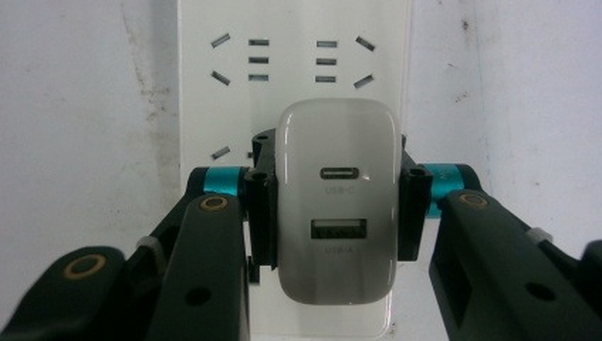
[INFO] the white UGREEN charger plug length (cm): 6.0
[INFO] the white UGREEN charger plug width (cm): 3.4
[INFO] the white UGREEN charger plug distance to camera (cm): 8.7
